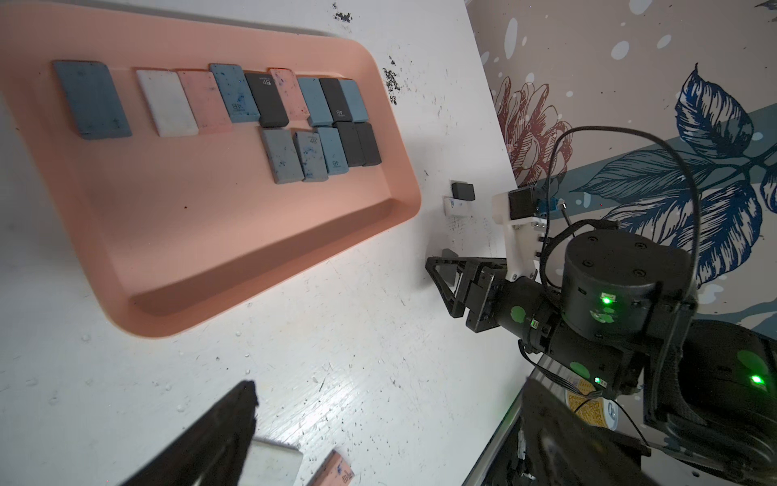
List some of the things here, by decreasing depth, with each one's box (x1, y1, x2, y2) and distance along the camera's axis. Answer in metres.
- black rectangular block: [451, 182, 476, 201], 0.427 m
- white rectangular block: [444, 196, 472, 217], 0.403 m
- black rectangular block: [355, 122, 382, 166], 0.316 m
- blue rectangular block: [340, 79, 368, 123], 0.313 m
- black rectangular block: [334, 122, 365, 167], 0.301 m
- black rectangular block: [319, 77, 352, 122], 0.296 m
- blue rectangular block: [317, 127, 348, 175], 0.284 m
- blue rectangular block: [297, 77, 333, 127], 0.282 m
- blue rectangular block: [294, 132, 328, 182], 0.266 m
- pink rectangular block: [269, 68, 310, 120], 0.265 m
- black rectangular block: [245, 72, 289, 128], 0.248 m
- blue rectangular block: [261, 129, 304, 184], 0.247 m
- blue rectangular block: [210, 64, 260, 123], 0.232 m
- pink rectangular block: [177, 70, 232, 134], 0.217 m
- white rectangular block: [238, 438, 303, 486], 0.206 m
- white rectangular block: [136, 70, 199, 137], 0.201 m
- pink plastic tray: [0, 3, 420, 337], 0.197 m
- blue rectangular block: [53, 61, 132, 140], 0.177 m

